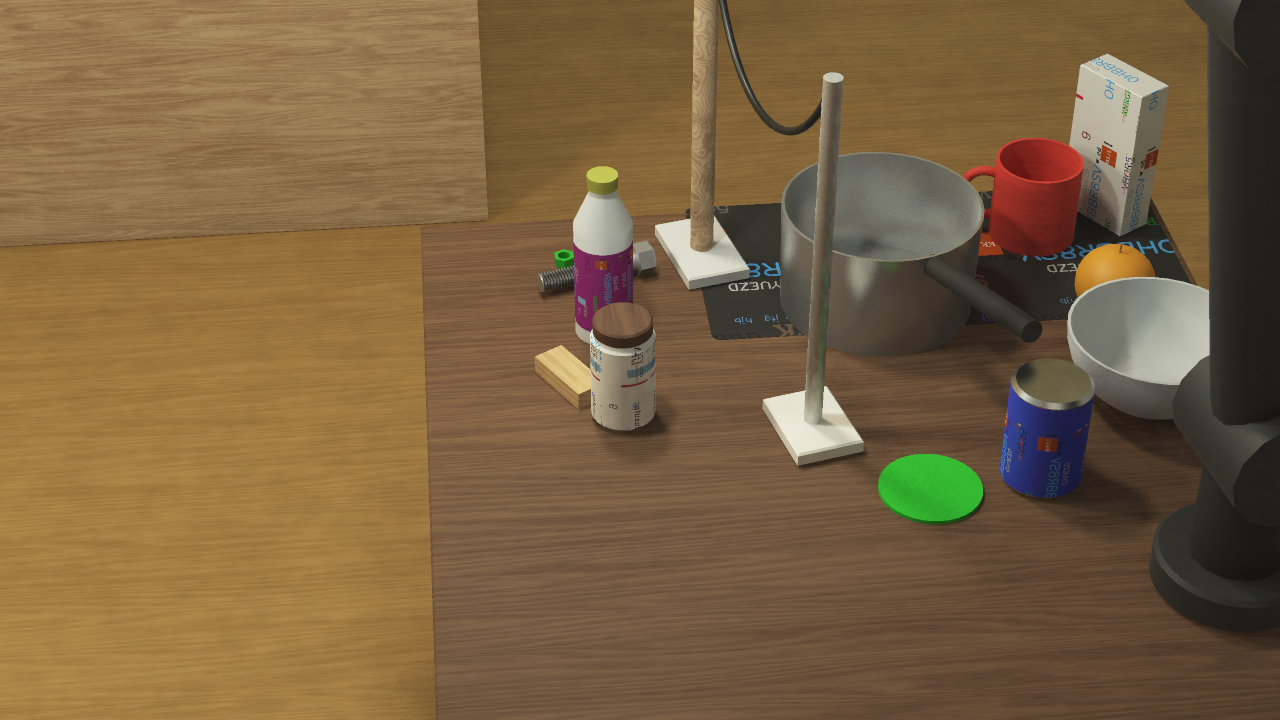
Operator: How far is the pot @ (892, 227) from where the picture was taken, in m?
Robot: around 2.3 meters
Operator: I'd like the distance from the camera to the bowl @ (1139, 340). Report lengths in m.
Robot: around 2.1 meters
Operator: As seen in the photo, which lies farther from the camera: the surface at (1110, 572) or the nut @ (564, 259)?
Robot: the nut @ (564, 259)
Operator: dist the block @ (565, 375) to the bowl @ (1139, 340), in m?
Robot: around 0.6 meters
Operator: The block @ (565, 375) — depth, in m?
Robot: around 2.1 meters
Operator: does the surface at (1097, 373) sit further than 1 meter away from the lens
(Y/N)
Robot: Y
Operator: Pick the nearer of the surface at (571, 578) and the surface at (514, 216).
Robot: the surface at (571, 578)
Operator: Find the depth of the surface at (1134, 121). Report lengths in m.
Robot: around 2.2 meters
